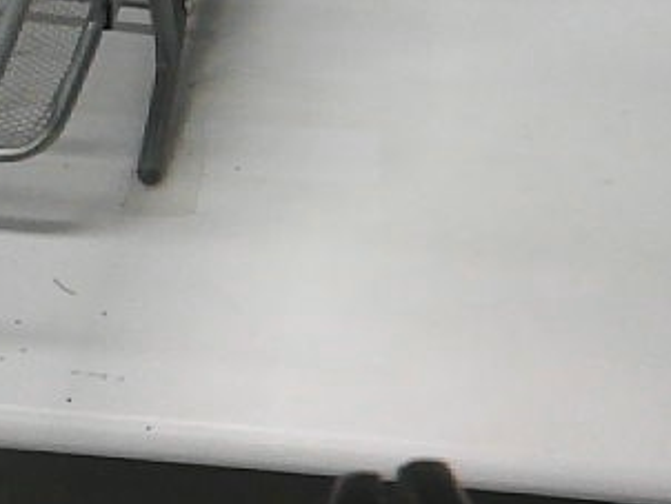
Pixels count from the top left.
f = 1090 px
the spot at (254, 136) observed depth ... 48.2 cm
camera-to-spot at (649, 85) distance ... 49.5 cm
the spot at (434, 56) depth from viewpoint ... 50.6 cm
